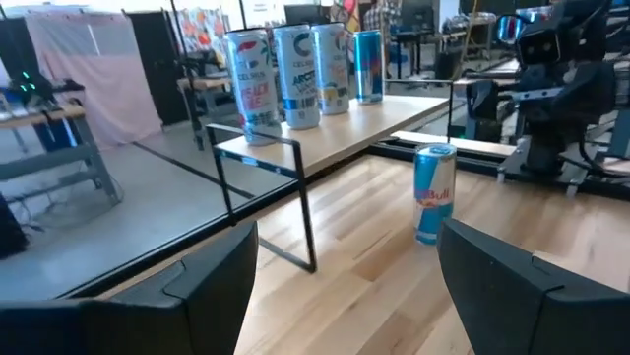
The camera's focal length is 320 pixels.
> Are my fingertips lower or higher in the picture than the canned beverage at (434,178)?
lower
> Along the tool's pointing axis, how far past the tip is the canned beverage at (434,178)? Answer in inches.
11.3 inches
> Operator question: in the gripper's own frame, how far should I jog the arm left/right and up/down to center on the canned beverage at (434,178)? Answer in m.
right 0.138 meters; down 0.082 meters
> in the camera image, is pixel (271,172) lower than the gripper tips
no
